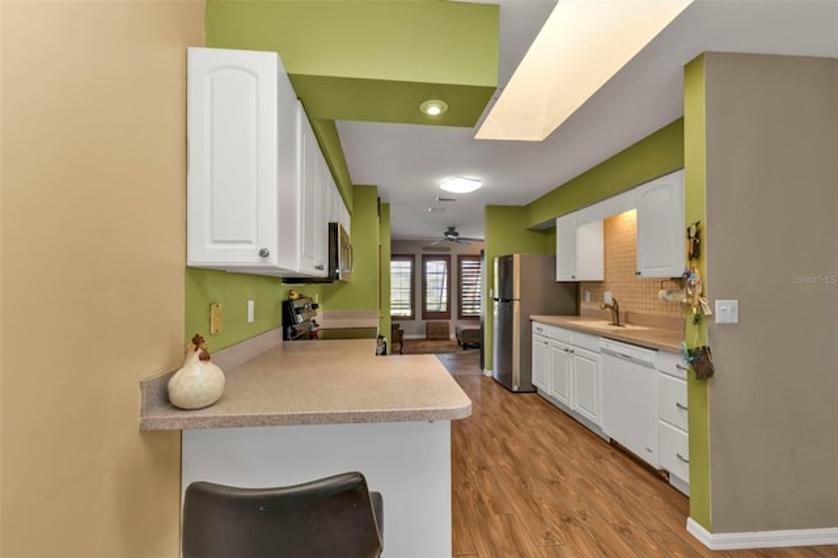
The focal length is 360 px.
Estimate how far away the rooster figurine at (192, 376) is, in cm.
110.9
